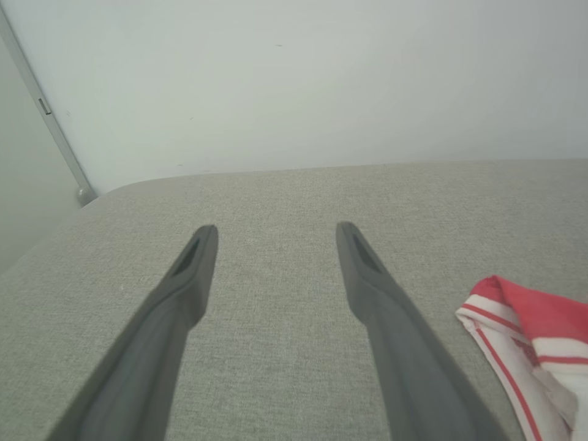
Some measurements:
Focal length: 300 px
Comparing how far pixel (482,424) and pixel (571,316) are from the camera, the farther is pixel (571,316).
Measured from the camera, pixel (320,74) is 575 mm away.
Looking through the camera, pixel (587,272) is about 228 mm away.
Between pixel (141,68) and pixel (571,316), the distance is 755 mm.
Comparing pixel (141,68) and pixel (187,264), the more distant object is pixel (141,68).
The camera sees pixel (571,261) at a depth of 238 mm.
